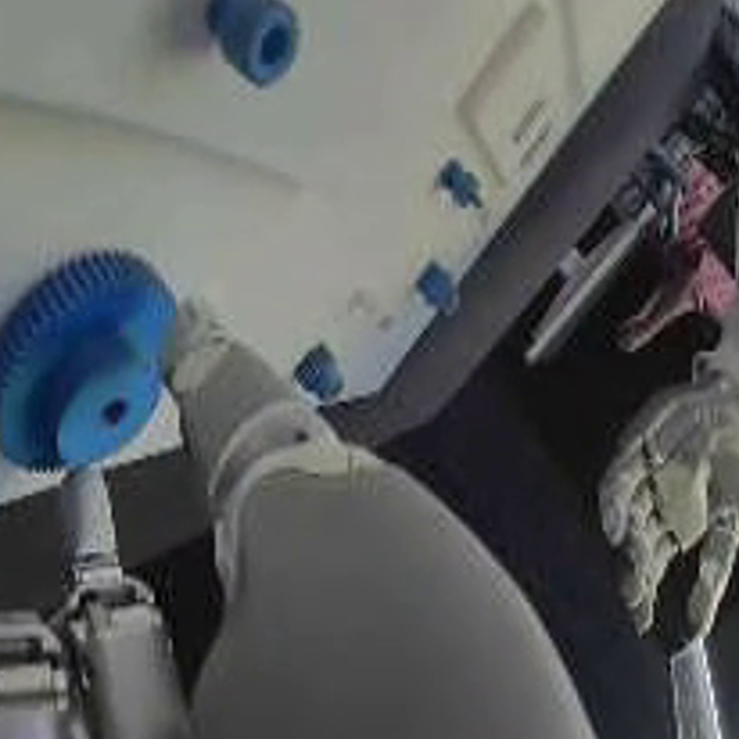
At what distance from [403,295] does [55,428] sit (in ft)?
0.790

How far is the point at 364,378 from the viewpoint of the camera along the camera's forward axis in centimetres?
37.5

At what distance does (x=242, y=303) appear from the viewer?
181mm

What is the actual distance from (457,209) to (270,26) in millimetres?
216

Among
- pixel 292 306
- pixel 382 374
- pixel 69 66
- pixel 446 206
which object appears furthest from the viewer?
pixel 382 374

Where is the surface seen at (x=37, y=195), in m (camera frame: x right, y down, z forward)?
(-0.065, -0.034, 0.085)

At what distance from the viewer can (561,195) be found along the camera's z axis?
0.461 m

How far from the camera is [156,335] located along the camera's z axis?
126 mm

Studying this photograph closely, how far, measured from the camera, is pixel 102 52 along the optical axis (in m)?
0.074

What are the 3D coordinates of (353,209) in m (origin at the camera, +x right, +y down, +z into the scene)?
(-0.005, -0.052, 0.200)

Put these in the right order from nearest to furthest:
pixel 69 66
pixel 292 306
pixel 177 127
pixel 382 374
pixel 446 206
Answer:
pixel 69 66
pixel 177 127
pixel 292 306
pixel 446 206
pixel 382 374

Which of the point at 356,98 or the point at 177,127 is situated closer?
the point at 177,127

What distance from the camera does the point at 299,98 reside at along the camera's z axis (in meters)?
0.128

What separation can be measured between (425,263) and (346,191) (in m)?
0.129

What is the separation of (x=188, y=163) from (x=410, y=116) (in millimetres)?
97

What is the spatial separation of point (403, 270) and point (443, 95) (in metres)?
0.105

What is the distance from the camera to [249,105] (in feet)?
0.374

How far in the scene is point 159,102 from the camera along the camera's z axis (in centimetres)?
9.2

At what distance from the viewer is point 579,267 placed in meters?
1.630

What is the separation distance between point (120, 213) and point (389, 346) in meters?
0.268

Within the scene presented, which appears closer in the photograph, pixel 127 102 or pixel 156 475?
pixel 127 102

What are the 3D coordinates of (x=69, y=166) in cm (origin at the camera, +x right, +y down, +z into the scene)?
(-5.8, -3.8, 8.8)

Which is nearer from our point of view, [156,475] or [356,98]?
[356,98]
